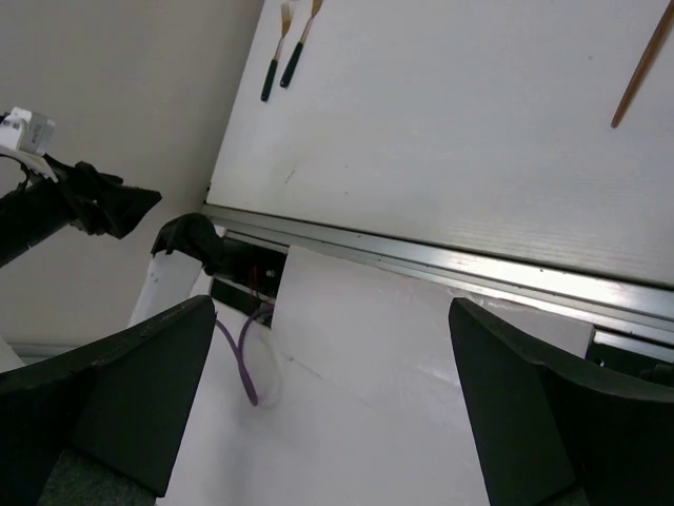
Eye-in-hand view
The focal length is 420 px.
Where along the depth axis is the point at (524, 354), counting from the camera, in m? roughly 0.090 meters
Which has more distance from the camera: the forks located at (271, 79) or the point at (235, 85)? the point at (235, 85)
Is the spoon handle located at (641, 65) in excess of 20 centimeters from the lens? yes
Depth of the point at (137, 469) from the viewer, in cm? roughly 9.5 centimeters
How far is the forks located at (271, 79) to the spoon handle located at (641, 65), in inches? roughly 23.6 inches
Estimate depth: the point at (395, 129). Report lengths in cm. roughly 52.9 centimeters
